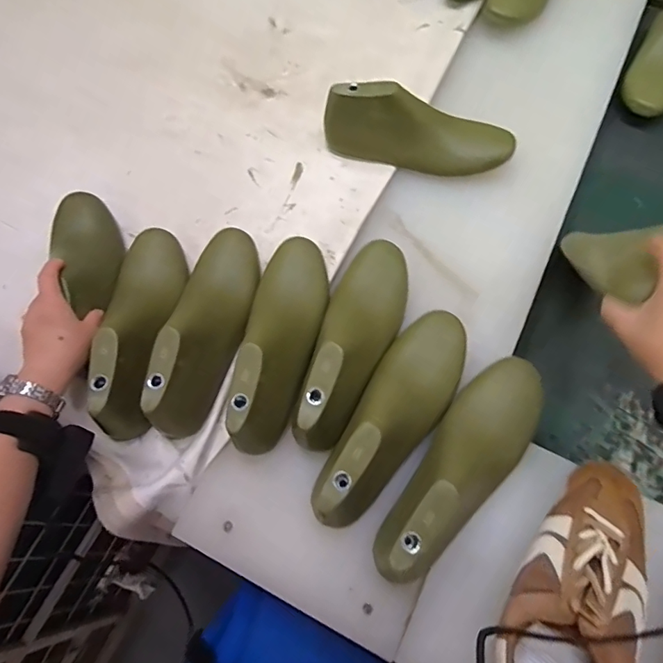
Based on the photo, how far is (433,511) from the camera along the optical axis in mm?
393

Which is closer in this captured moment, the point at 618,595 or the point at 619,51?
the point at 618,595

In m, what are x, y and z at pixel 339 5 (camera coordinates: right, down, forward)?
(0.014, -0.554, 0.809)

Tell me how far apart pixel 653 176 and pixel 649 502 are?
1.591 feet

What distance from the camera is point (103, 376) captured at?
456 mm

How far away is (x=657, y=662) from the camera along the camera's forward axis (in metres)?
0.372

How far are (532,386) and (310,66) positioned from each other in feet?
1.959

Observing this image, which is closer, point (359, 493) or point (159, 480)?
point (359, 493)

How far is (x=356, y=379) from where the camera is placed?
0.489 metres

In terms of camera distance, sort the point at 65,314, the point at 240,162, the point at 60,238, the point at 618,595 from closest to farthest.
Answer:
the point at 618,595 → the point at 65,314 → the point at 60,238 → the point at 240,162

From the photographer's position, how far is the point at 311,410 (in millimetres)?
439

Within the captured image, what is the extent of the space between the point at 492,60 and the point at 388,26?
18.8 cm

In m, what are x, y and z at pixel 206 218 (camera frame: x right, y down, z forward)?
(-0.168, -0.152, 0.638)

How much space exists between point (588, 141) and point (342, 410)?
1.710 feet

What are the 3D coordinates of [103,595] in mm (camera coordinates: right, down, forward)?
(-419, 485, 874)

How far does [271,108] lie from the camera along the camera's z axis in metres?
0.714

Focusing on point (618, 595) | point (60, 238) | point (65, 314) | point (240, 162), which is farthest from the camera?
point (240, 162)

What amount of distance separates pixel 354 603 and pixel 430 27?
0.826 metres

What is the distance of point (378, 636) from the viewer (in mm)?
436

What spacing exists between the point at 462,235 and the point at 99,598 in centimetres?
88.2

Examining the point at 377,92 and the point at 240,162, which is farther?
the point at 240,162

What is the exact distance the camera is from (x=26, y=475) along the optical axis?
0.383m

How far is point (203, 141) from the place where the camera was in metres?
0.714
